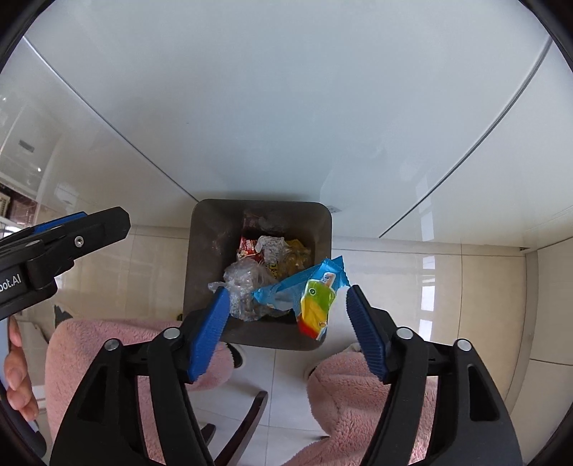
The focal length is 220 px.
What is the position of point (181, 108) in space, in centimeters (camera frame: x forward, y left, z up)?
(14.6, 8.7, 10.6)

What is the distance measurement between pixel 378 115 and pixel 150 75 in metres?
0.17

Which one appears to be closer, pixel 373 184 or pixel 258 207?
pixel 373 184

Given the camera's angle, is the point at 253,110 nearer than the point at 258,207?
Yes

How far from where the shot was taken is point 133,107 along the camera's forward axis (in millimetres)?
134

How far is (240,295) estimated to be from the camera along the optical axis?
1.130 feet

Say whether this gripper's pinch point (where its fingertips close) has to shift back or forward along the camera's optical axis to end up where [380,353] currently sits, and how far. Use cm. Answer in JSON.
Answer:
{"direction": "back", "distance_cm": 6.2}

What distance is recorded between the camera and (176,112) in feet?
0.49

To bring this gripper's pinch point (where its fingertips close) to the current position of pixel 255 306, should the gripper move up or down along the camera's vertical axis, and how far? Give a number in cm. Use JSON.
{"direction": "down", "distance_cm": 8.3}

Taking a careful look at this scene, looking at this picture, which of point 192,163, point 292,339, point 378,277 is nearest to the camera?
point 192,163

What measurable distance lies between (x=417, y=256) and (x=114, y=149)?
72.2 centimetres

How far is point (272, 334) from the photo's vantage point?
0.963ft

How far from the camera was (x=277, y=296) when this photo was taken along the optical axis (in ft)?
1.08

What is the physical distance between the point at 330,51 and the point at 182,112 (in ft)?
0.42

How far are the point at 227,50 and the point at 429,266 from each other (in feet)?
2.24

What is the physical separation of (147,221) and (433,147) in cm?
65.1

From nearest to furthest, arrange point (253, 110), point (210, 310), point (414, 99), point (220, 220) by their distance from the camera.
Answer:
point (210, 310) < point (414, 99) < point (253, 110) < point (220, 220)

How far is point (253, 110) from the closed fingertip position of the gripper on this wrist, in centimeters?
14.0

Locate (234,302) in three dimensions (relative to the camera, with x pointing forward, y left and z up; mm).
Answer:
(340, 85, -108)

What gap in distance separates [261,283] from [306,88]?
31.2 centimetres

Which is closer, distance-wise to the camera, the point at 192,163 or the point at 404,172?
the point at 404,172

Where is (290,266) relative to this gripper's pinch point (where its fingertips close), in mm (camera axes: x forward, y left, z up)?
(286, -7, -21)

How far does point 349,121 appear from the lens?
0.508 ft

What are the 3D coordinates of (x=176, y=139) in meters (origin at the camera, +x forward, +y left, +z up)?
(0.189, 0.111, 0.098)

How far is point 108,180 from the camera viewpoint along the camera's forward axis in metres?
0.28

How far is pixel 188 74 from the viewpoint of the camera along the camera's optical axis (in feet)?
0.36

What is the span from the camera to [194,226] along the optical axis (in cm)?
28.7
